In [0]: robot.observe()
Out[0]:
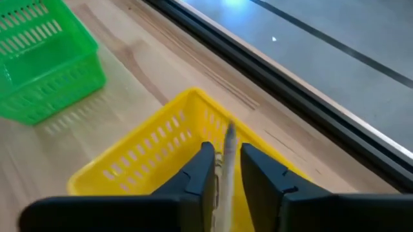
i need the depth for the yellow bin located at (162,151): Approx. 18.2cm.
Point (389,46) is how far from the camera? Approx. 154.3cm.
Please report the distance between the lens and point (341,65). Approx. 143.0cm.
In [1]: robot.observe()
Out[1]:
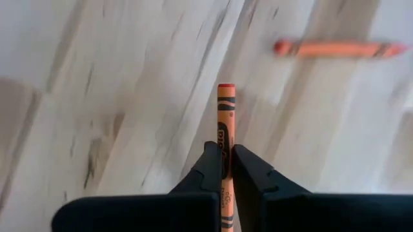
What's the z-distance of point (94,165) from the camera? Approx. 12.6cm.
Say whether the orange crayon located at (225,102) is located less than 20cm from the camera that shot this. Yep.
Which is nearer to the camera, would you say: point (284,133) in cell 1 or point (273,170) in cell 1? Point (273,170) in cell 1.
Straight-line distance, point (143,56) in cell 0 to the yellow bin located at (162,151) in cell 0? Approx. 14.7cm.
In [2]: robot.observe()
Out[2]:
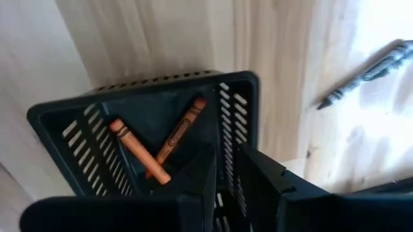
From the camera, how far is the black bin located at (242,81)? Approx. 11.1cm.
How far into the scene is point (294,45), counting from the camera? Approx. 16.1cm.
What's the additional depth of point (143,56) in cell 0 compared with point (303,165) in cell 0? Approx. 7.7cm.
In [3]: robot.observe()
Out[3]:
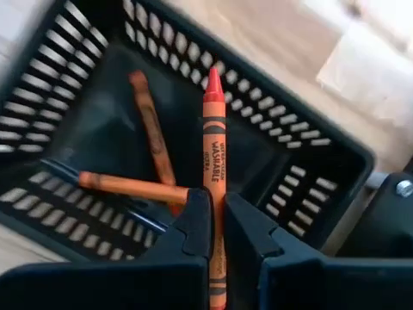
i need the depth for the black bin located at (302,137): Approx. 14.9cm.
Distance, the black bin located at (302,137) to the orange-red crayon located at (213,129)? Approx. 6.6cm.
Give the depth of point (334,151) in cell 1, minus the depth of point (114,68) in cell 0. -11.9cm.
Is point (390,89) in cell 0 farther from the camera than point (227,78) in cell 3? Yep.
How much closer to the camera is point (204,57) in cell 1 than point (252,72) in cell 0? 10.7cm.
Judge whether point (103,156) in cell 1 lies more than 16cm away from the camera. Nope.
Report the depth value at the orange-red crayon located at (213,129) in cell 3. Approx. 10.3cm.
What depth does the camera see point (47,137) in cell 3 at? Approx. 15.0cm.
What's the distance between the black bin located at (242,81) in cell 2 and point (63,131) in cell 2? Approx. 9.9cm.
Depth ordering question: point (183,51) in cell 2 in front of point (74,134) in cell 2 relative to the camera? Nope.
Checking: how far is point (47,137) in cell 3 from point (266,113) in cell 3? Approx. 12.0cm.
